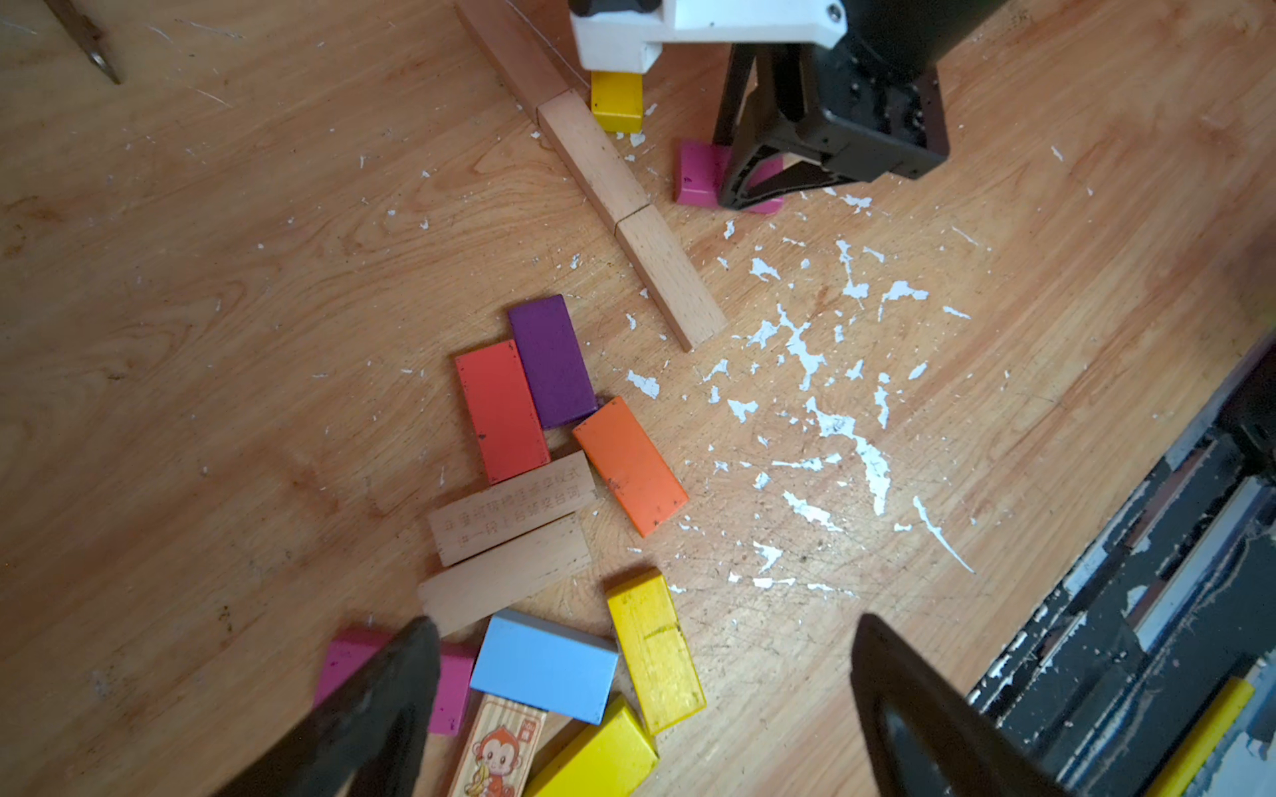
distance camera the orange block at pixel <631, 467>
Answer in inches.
8.7 inches

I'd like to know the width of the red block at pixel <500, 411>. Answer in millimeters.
30 millimeters

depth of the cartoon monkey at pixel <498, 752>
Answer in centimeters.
19.2 centimeters

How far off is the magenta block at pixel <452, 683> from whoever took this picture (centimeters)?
19.4 centimeters

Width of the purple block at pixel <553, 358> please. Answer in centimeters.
2.9 centimeters

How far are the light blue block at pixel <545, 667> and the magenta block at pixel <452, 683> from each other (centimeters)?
3.9 centimeters

